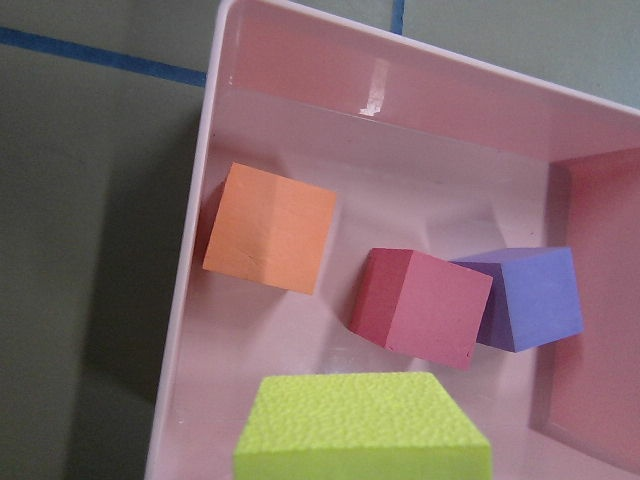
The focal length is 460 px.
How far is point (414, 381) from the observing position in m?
0.116

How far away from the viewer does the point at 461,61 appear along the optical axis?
0.778 feet

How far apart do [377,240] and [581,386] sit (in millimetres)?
196

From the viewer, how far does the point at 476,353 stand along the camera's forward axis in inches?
14.12

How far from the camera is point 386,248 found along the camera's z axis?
337 mm

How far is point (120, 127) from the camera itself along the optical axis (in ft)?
0.957

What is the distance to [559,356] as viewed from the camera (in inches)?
14.74

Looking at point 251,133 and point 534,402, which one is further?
point 534,402

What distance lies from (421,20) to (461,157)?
4.33 inches

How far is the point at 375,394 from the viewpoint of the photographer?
0.109 metres

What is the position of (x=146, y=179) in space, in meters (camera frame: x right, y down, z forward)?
(-0.110, -0.040, 0.295)

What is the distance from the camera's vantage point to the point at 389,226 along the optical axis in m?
0.338

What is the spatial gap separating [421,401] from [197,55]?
277 mm

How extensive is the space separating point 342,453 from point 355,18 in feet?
1.067

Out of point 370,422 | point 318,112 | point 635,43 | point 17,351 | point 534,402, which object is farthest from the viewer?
point 635,43

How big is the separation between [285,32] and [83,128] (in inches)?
5.64

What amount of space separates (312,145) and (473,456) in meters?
0.260

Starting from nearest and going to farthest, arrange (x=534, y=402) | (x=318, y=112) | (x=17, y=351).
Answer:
(x=17, y=351), (x=318, y=112), (x=534, y=402)

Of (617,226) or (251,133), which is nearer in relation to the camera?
(251,133)

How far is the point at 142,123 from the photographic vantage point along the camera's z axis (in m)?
0.296

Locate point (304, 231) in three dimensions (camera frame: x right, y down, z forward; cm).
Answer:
(-0.9, -0.6, 26.0)

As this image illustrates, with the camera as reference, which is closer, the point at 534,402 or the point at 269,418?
the point at 269,418

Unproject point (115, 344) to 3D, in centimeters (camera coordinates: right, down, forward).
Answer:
(-12.6, 6.3, 28.7)
